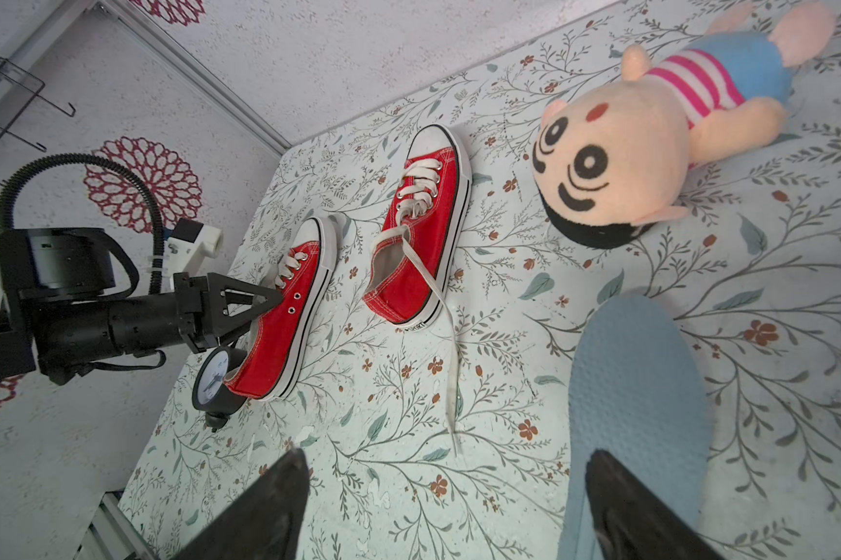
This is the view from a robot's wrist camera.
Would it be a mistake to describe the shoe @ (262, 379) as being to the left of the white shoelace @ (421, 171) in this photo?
no
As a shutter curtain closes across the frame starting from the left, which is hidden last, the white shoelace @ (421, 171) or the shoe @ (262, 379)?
the white shoelace
